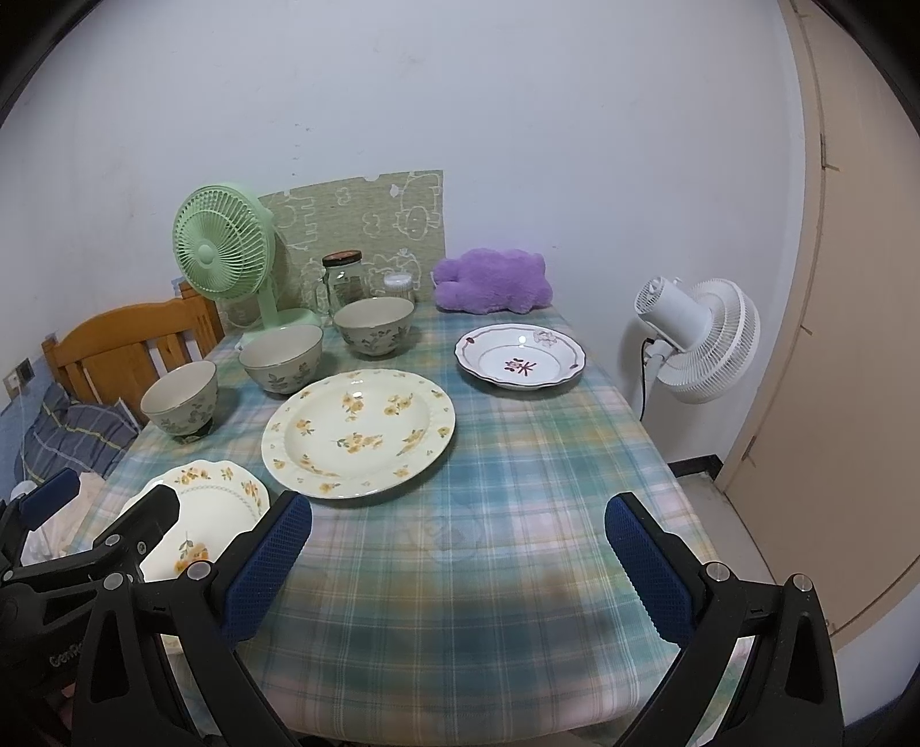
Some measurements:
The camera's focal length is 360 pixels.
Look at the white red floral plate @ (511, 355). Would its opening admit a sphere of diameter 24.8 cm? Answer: no
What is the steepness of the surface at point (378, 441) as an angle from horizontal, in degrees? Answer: 4 deg
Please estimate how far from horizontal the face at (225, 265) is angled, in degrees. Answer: 79 deg
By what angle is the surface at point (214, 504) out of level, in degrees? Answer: 18 deg
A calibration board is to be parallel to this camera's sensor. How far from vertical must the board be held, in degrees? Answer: 31 deg
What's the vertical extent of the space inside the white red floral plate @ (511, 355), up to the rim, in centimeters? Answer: 2.7 cm
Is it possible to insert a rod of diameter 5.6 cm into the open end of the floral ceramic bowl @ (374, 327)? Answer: yes
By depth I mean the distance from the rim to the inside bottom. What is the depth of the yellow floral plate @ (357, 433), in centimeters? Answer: 2.8 cm
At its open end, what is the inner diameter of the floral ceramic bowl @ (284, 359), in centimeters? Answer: 11.6 cm
